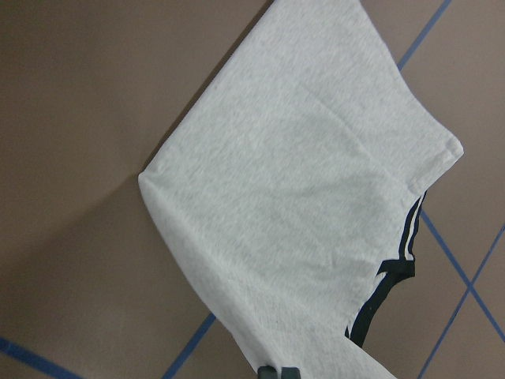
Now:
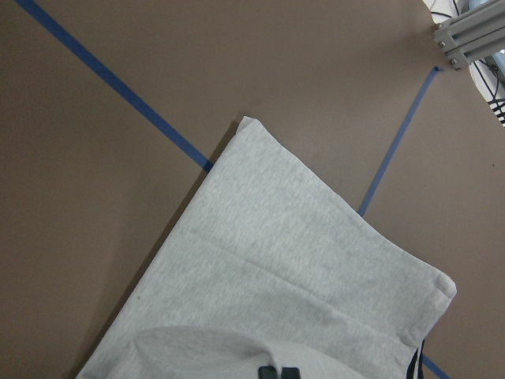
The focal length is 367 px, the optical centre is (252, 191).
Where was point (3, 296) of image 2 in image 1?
[111, 57]
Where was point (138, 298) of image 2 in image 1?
[214, 88]
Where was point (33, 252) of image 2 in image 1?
[135, 24]
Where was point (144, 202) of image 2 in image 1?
[224, 4]
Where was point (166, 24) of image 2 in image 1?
out of view
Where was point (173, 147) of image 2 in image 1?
out of view
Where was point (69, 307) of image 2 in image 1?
[160, 81]
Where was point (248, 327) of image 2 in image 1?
[294, 139]
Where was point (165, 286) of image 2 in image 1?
[235, 85]
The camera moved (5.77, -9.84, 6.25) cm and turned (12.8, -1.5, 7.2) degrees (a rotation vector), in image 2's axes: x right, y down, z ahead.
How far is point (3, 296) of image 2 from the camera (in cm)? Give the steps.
Same point in image 1: (111, 57)
Lens distortion: small
Corrected for the turn = (111, 57) rotated by (-12.8, 1.5, -7.2) degrees = (119, 162)
Parallax in y = 162 − 296 = -134 px
Pixels from centre = 162 − 191 = -29 px
Depth = (focal length × move down − pixels from centre × move ahead) / parallax = (367 × (-9.84) − (-29) × 6.25) / (-134) = (-3611.28 − (-181.25)) / (-134) = -3430.03 / (-134) = 25.6 cm
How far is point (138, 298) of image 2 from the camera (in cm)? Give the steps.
Same point in image 1: (214, 88)
Lens distortion: small
Corrected for the turn = (214, 88) rotated by (-12.8, 1.5, -7.2) degrees = (218, 177)
Parallax in y = 177 − 298 = -121 px
Pixels from centre = 177 − 191 = -14 px
Depth = (focal length × move down − pixels from centre × move ahead) / parallax = (367 × (-9.84) − (-14) × 6.25) / (-121) = (-3611.28 − (-87.5)) / (-121) = -3523.78 / (-121) = 29.1 cm
